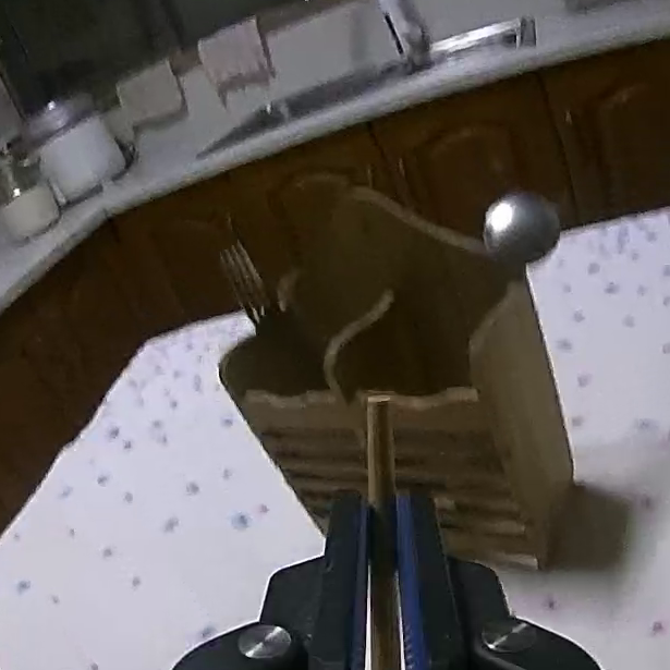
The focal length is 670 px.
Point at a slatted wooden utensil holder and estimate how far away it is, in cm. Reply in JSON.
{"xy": [399, 307], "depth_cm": 33.1}
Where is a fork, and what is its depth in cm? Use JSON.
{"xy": [253, 297], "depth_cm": 35.7}
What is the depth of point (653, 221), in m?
0.57
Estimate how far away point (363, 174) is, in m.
1.37
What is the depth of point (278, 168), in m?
1.41
